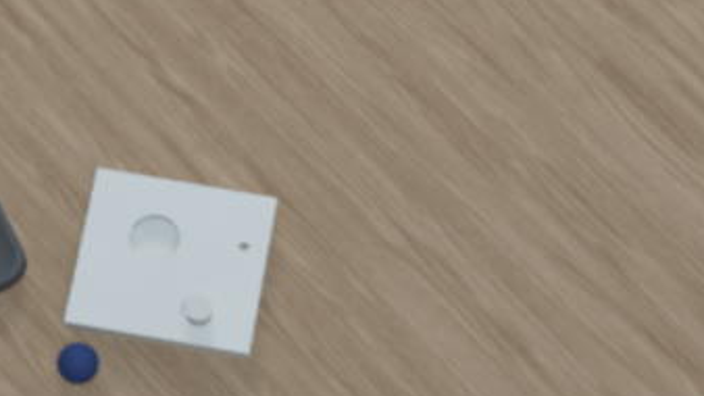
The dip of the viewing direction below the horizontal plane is 70°.
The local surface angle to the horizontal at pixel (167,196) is 0°.
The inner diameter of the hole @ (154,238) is 3 cm.
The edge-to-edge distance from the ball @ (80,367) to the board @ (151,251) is 1 cm.
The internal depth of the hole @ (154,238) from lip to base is 1 cm.
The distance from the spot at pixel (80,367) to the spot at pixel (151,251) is 10 cm.
